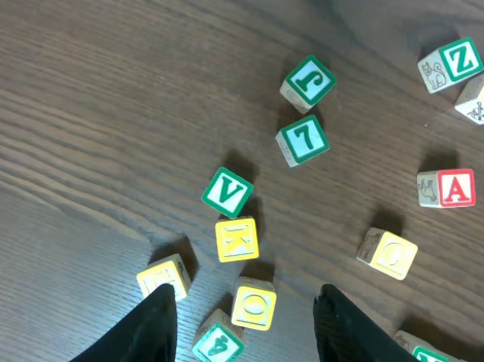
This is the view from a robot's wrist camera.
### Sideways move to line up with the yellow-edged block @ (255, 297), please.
right 0.010m

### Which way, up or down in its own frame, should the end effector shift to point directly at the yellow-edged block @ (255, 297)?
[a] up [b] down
[b]

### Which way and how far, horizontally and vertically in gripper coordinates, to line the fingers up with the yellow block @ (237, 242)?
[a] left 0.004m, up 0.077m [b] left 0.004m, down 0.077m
[b]

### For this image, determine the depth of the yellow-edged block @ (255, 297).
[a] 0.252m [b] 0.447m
[a]

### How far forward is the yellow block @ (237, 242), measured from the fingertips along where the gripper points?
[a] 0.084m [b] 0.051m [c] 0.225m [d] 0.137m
[d]

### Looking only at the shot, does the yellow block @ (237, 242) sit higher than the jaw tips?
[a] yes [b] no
[a]

